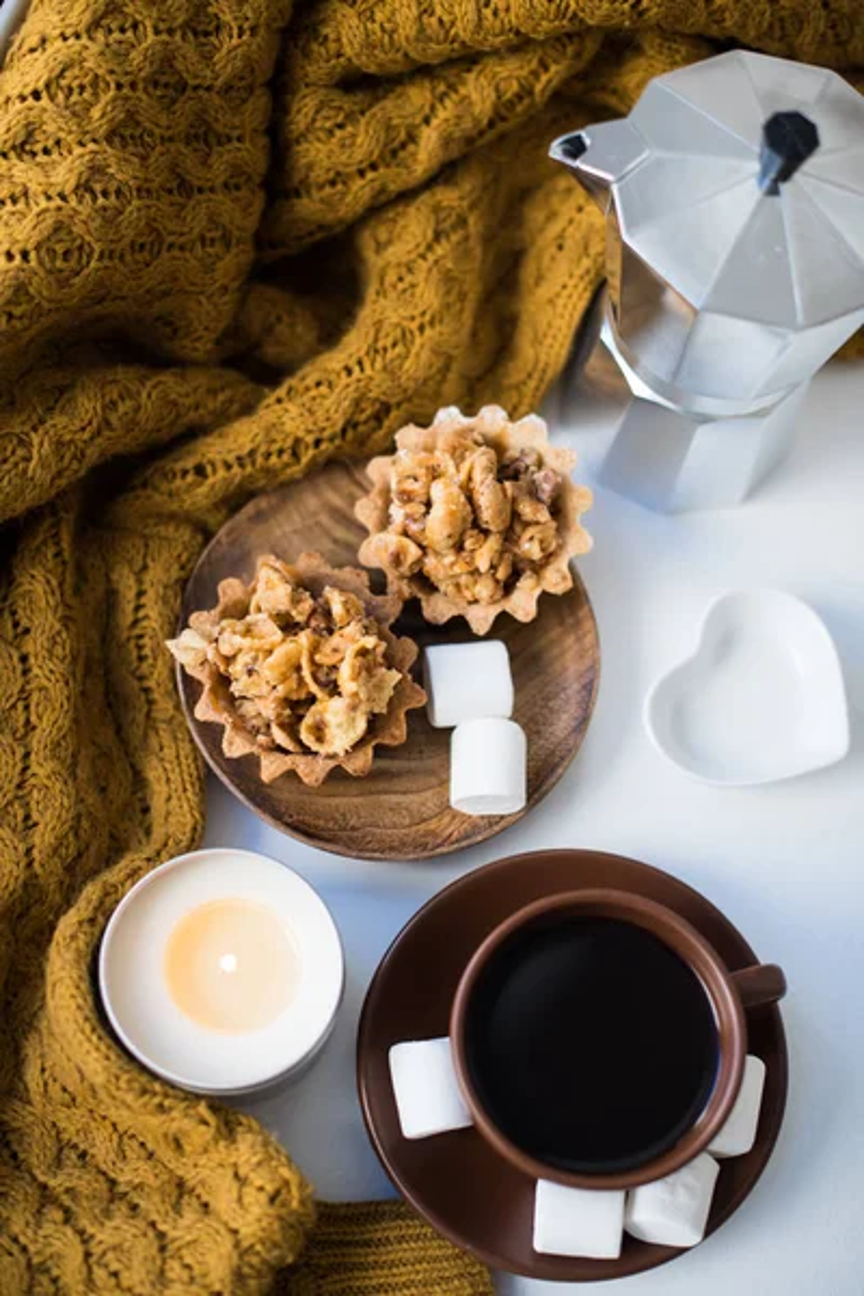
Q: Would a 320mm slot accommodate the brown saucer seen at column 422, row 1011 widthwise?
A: Yes
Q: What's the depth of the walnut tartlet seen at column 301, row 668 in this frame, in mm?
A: 660mm
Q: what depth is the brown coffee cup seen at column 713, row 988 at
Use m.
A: 0.618m
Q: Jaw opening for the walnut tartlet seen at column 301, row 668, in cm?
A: 8.0cm
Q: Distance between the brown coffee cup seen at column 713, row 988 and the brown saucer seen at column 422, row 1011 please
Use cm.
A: 10.0cm
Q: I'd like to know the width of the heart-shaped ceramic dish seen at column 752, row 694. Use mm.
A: 74mm
